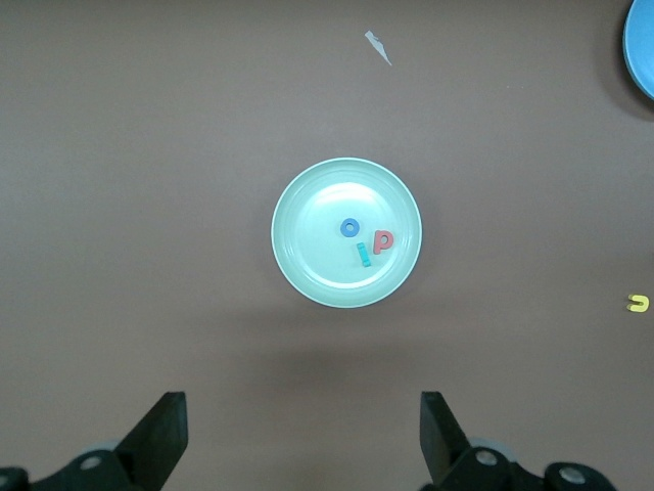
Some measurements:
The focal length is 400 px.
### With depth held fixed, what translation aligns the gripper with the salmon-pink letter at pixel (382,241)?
Right 8.1cm, up 4.0cm.

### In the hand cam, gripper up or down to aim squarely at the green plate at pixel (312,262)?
Up.

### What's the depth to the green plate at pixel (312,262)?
54.1cm.

